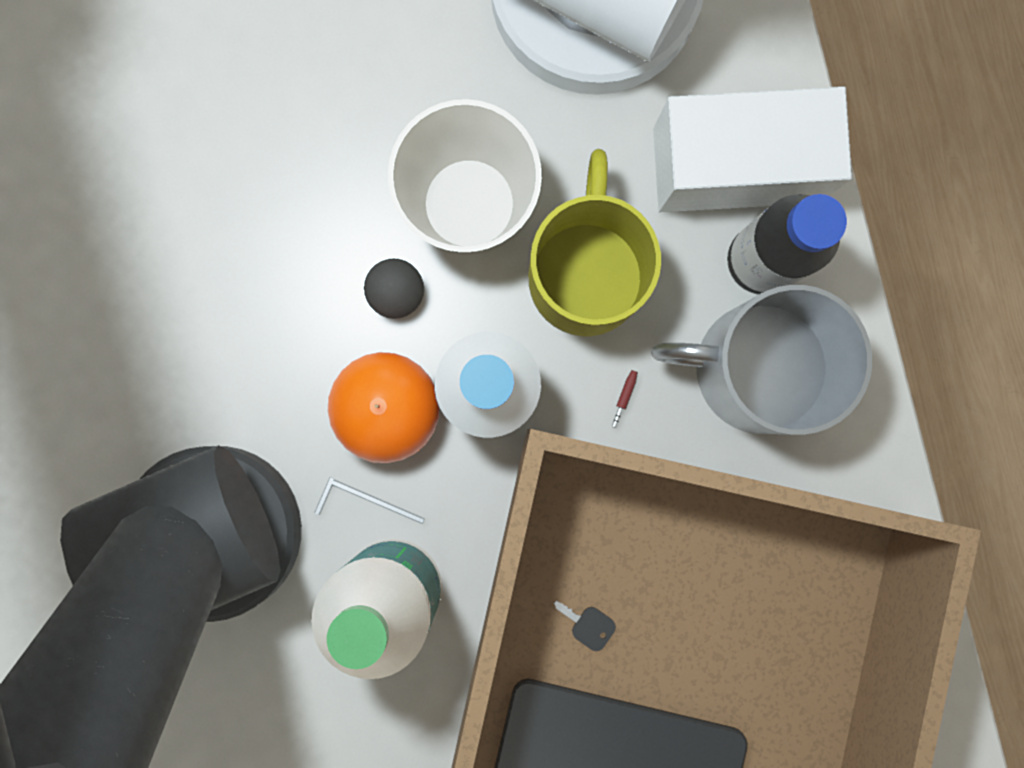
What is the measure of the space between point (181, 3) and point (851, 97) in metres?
1.137

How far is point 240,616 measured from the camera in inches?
30.50

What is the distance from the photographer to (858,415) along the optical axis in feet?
2.565

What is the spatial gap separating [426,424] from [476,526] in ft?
0.293

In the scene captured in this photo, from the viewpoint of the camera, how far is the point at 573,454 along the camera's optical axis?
2.166ft

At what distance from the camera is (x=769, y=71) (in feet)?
2.594

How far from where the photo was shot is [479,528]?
0.778 meters

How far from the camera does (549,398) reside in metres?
0.781

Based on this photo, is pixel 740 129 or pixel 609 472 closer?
pixel 740 129

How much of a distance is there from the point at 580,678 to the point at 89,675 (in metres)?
0.401

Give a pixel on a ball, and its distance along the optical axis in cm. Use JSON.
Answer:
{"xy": [393, 288], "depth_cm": 74.4}

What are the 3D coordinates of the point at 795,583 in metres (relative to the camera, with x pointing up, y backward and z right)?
(-0.132, -0.774, 0.188)

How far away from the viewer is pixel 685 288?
0.785 m

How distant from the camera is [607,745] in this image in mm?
761

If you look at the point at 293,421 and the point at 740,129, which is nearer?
the point at 740,129

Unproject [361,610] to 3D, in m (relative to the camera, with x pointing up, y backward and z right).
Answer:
(-0.113, -0.585, -0.075)

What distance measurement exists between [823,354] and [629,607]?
212 millimetres

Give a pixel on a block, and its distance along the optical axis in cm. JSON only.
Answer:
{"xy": [750, 148], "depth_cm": 71.1}
